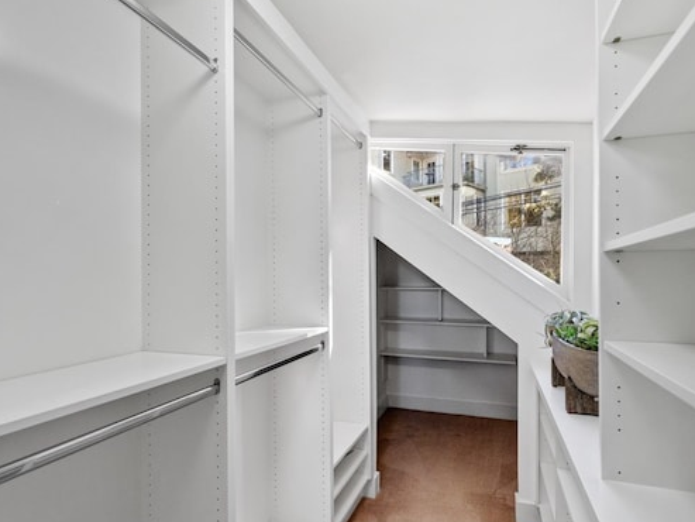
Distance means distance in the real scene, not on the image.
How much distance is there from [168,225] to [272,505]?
5.13 feet

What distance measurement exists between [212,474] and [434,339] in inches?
127

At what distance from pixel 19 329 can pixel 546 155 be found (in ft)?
10.7

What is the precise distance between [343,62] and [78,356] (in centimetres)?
166

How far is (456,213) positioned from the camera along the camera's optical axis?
3405 mm

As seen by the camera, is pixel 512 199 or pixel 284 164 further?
pixel 512 199

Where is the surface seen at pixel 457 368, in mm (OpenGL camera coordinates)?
(1077, -1057, -4264)

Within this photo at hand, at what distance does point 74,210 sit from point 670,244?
1526 mm

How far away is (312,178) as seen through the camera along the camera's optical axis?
215 cm

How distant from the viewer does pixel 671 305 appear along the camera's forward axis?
46.5 inches

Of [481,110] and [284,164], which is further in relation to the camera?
[481,110]

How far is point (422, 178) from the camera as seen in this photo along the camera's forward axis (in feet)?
11.4

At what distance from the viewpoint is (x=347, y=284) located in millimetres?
2806

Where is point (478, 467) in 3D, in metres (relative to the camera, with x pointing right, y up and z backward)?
(0.94, -1.48, -3.09)

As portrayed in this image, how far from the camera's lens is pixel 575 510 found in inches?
58.0

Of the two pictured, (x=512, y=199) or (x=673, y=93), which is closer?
(x=673, y=93)

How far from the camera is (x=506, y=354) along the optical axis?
13.4 feet

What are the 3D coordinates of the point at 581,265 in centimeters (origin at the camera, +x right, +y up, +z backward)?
(162, -4, -302)

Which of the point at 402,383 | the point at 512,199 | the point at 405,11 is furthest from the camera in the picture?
the point at 402,383

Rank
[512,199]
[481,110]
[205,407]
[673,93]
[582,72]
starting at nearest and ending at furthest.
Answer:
[673,93] → [205,407] → [582,72] → [481,110] → [512,199]

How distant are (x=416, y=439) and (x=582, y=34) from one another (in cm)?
305

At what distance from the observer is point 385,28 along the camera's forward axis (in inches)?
70.5

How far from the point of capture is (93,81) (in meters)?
1.25
